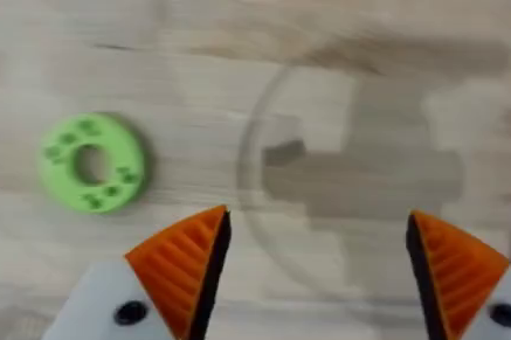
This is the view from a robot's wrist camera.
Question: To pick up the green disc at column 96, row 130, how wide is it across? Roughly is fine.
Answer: Something like 9cm.

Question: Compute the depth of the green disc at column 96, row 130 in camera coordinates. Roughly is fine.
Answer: It's 37cm away.

